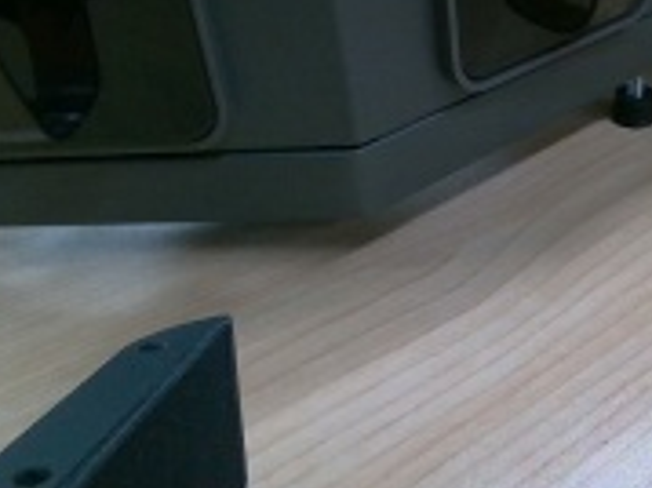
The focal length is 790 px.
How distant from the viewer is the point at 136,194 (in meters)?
0.18

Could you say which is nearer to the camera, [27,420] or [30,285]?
[27,420]

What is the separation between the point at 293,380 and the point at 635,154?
0.12m

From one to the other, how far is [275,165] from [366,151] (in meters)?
0.02

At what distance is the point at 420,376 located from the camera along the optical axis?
0.507 feet

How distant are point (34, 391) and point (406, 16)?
103 millimetres

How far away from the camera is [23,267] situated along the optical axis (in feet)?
0.67

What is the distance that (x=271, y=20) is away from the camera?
0.15m

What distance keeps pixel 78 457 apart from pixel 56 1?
4.33 inches

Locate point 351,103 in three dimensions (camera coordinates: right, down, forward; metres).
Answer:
(0.006, -0.027, 0.160)

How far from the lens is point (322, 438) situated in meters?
0.14

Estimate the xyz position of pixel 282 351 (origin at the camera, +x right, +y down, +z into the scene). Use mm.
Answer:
(-8, 22, 166)

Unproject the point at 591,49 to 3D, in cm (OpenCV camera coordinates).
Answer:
(6.8, -5.0, 19.8)

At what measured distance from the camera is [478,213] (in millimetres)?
198

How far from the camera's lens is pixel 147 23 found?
15.5 centimetres

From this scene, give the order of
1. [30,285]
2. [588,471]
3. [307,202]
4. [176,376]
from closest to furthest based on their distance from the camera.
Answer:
[176,376] < [588,471] < [307,202] < [30,285]

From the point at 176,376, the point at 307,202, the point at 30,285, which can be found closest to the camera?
the point at 176,376

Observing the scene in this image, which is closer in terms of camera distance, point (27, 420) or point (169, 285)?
point (27, 420)

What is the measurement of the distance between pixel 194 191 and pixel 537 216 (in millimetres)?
80

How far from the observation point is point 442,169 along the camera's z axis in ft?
0.60

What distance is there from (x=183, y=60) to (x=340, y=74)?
2.9 cm

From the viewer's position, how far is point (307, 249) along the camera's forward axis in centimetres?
19.4

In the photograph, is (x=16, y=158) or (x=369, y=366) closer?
(x=369, y=366)
